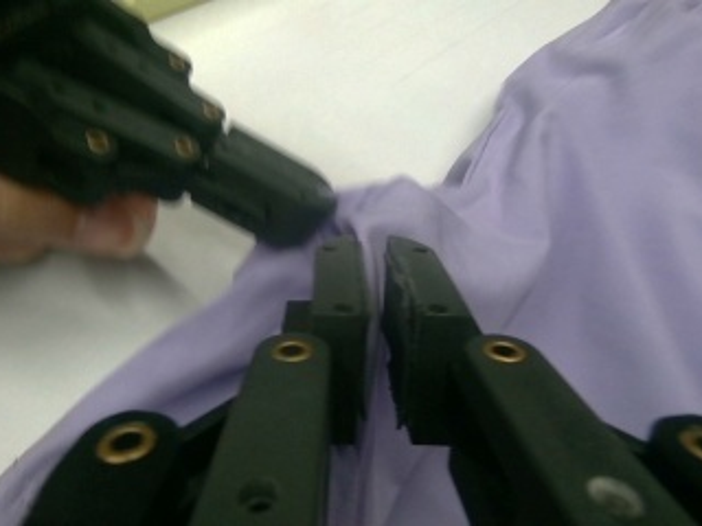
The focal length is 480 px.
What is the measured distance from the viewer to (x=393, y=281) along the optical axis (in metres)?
0.093

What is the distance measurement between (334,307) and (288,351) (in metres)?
0.013

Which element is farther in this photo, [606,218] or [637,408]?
[606,218]

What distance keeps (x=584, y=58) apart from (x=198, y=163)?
21.0cm

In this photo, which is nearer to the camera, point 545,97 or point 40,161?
point 40,161

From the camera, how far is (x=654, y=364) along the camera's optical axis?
0.139 metres

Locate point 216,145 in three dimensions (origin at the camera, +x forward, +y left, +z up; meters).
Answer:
(0.138, 0.040, 0.034)

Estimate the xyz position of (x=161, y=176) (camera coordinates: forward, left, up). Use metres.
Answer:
(0.131, 0.053, 0.024)

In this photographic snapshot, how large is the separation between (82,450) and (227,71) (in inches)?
11.54

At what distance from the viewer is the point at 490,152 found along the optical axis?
201 mm

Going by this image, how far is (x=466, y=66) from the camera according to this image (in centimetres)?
30.1

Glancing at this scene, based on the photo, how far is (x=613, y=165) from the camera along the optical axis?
20.4cm

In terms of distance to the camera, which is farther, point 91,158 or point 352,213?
point 352,213

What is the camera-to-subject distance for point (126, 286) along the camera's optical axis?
18.4cm

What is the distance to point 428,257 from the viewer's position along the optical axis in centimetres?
9.8

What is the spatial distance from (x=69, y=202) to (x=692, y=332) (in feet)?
0.622

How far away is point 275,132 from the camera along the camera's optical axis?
254 millimetres

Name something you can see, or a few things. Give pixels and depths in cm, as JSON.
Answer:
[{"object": "garment", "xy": [637, 198], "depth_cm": 19.3}]
